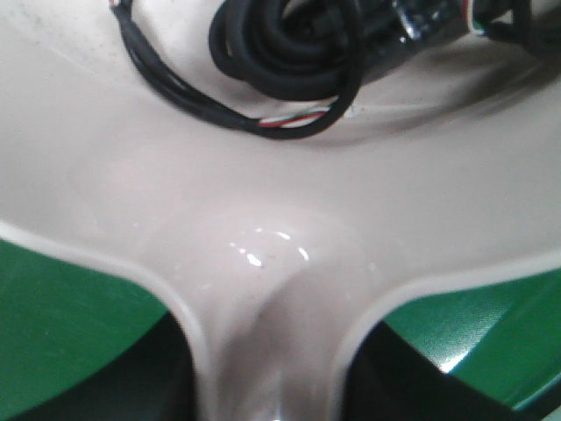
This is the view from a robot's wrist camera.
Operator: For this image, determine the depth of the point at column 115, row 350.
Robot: I'd estimate 7.8 inches.
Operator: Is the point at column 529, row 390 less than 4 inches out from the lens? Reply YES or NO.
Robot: NO
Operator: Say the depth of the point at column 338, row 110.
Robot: The camera is 5.2 inches from the point at column 338, row 110.
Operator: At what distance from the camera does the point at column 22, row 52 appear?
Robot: About 5.3 inches from the camera.
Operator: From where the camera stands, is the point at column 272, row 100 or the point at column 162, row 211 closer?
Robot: The point at column 162, row 211, I think.
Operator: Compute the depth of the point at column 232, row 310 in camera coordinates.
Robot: It's about 3.4 inches away.
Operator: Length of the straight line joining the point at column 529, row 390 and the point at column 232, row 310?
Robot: roughly 7.1 inches
